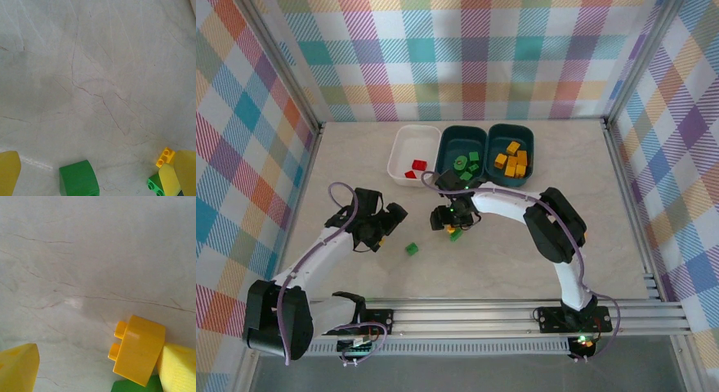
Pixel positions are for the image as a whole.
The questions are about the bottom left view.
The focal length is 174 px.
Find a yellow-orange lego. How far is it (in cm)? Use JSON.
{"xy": [138, 354], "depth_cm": 9.1}
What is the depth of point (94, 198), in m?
0.090
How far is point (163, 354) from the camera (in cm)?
8.3
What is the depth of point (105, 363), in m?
0.117
